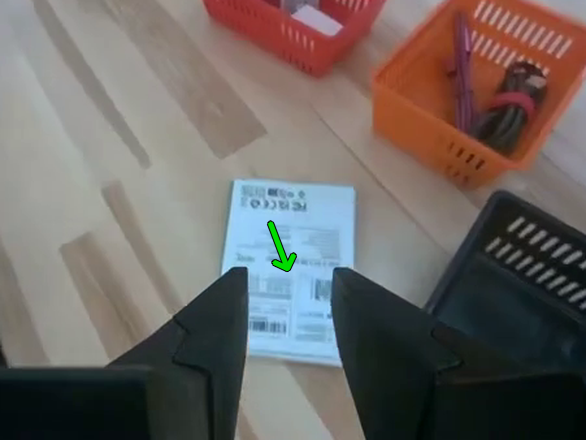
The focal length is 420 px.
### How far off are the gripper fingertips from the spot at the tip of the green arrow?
About 0.154 meters from the spot at the tip of the green arrow.

